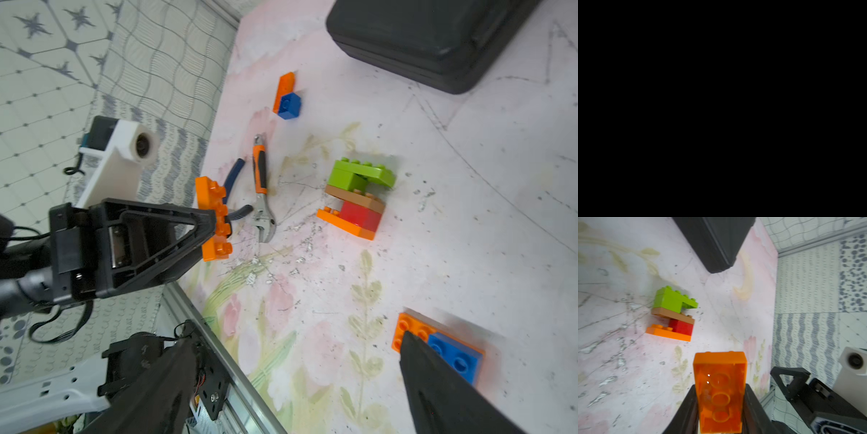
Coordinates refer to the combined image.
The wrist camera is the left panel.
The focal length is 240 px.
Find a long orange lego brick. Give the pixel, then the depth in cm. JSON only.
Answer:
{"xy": [207, 194], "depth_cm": 19.6}

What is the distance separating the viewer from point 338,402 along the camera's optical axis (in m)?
0.26

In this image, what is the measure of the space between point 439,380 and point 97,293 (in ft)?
0.67

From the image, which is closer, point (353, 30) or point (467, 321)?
point (467, 321)

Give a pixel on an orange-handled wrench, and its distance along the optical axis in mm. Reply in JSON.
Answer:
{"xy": [261, 188], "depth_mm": 422}

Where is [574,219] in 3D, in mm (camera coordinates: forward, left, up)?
(160, -194, -1)

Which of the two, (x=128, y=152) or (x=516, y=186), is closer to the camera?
(x=516, y=186)

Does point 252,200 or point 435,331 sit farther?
point 252,200

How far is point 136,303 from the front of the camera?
677 millimetres

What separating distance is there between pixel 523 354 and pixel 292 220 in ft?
0.88

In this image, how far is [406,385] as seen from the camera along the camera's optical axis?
91mm

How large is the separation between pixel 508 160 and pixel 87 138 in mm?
358

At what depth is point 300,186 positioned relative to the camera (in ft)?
1.21

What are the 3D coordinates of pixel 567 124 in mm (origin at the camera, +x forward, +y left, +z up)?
(170, -202, 63)

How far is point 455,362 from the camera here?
16.9 centimetres

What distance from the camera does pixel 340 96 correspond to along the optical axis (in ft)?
1.12

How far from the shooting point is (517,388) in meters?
0.17

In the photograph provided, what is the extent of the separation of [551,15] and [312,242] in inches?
11.52

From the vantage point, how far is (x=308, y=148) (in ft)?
1.22
